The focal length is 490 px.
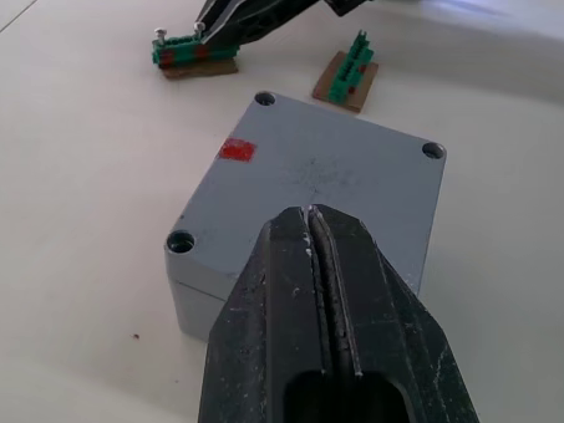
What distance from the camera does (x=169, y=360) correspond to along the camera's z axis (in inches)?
6.09

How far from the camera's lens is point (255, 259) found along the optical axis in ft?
0.244

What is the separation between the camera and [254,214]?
0.138m

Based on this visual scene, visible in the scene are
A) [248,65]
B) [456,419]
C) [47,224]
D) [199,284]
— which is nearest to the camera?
[456,419]

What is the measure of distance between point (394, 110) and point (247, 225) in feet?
0.431

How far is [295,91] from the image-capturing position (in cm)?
23.4

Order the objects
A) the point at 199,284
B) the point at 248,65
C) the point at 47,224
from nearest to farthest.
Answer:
the point at 199,284, the point at 47,224, the point at 248,65

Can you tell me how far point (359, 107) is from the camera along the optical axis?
230mm

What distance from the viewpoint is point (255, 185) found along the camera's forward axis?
0.473ft

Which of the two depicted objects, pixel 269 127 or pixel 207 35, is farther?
pixel 207 35

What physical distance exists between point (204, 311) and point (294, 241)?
7.8 centimetres

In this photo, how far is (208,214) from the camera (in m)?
0.136

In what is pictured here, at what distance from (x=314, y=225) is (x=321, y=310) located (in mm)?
22

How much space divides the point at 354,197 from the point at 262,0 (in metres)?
0.118

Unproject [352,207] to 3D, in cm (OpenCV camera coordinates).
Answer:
(2.0, -0.1, 14.3)

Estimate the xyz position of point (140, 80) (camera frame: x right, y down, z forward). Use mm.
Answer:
(-69, -63, 230)

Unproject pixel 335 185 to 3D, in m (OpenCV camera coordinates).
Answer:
(0.016, -0.008, 0.147)

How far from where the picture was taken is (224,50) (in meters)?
0.234

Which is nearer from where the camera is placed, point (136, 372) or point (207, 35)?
point (136, 372)

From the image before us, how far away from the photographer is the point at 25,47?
24.0 cm

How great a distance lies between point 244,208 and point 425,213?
0.052 meters

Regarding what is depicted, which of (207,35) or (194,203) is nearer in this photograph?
(194,203)

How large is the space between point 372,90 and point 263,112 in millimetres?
98
